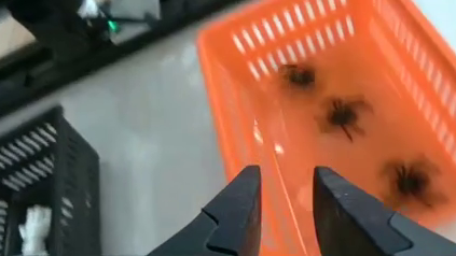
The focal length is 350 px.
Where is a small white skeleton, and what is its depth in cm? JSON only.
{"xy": [33, 230], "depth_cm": 24.9}
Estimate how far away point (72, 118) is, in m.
0.314
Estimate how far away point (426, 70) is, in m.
0.172
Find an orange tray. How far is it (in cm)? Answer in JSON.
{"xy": [339, 26], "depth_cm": 22.9}
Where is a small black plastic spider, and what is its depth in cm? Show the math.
Position in the image: (298, 73)
Edge pixels: (284, 76), (315, 76)
Apparent size = 315 − 284 = 31 px
Actual size ≈ 2.2 cm
Distance from the camera = focal length × actual size / apparent size = 350 × 2.2 / 31 = 24.8 cm
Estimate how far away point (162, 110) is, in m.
0.279
